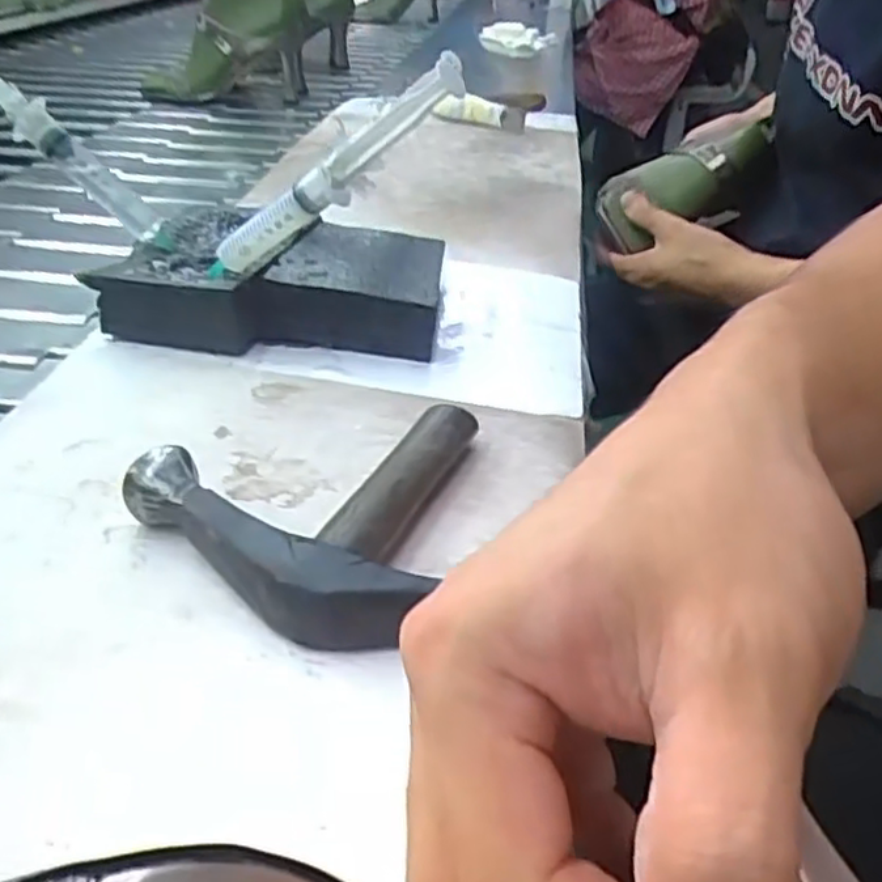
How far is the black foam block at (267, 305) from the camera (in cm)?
46.9
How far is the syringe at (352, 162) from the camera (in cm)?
38.2
